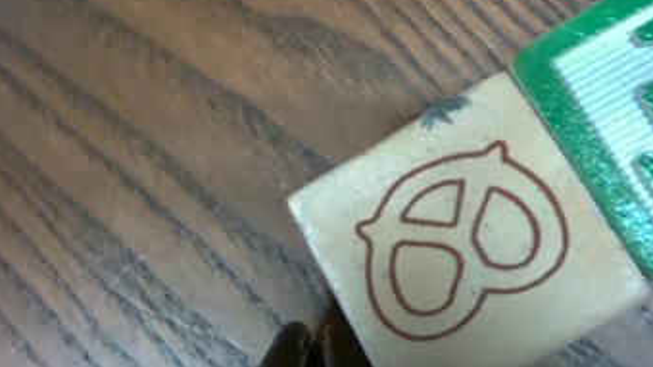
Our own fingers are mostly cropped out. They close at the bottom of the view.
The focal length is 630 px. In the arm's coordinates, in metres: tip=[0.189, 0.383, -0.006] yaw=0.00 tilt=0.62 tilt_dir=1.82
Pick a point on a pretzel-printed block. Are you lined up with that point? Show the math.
Pretzel-printed block: at (463, 248)
Where the gripper would land if lowered vertically: (317, 352)
Offset right in the picture ≈ 0.022 m
Offset up in the picture ≈ 0.017 m
Picture right, in the arm's axes = (cos(yaw), sin(yaw)) = (cos(0.00), sin(0.00)) = (1.000, 0.000)
Picture up, in the arm's axes = (-sin(yaw), cos(yaw)) = (0.000, 1.000)
Move = offset right * picture right + offset up * picture up = 0.022 * (1.000, 0.000) + 0.017 * (0.000, 1.000) = (0.022, 0.017) m
Target = tip + move = (0.189, 0.383) + (0.022, 0.017) = (0.211, 0.400) m
Length of the move = sqrt(0.022^2 + 0.017^2) = 0.028 m
Lined up (within 0.02 m)? 0.028 >= 0.02, so no
